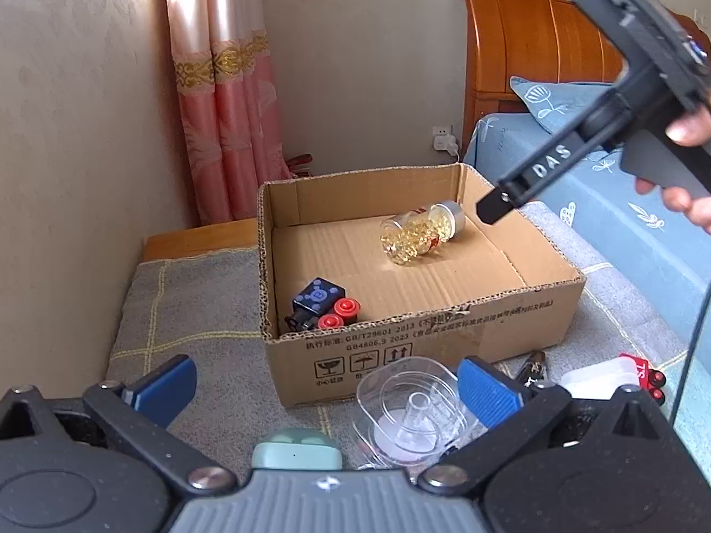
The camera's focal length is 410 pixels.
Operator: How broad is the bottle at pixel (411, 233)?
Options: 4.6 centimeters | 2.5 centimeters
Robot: 4.6 centimeters
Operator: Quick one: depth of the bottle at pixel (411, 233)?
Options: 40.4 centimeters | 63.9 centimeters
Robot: 40.4 centimeters
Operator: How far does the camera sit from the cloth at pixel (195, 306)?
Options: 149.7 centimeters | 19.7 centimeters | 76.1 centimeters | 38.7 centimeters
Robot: 38.7 centimeters
